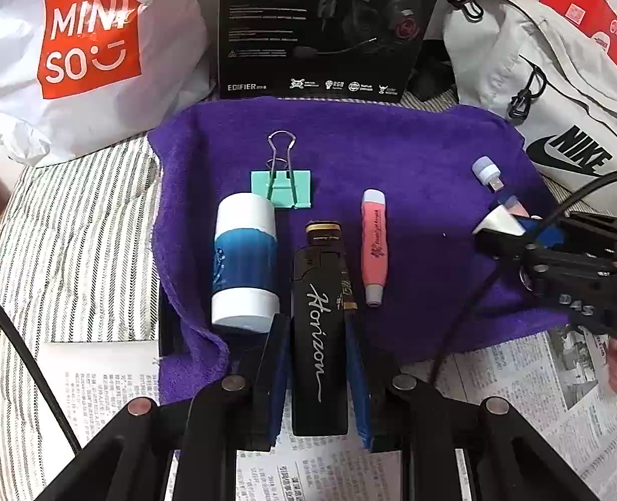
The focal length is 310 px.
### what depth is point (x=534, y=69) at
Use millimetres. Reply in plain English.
Around 217 millimetres.

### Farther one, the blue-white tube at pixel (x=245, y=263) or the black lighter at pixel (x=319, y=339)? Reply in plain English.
The blue-white tube is deeper.

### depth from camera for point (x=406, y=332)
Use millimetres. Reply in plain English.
Estimated at 181 millimetres.

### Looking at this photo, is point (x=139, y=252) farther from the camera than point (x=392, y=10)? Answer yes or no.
no

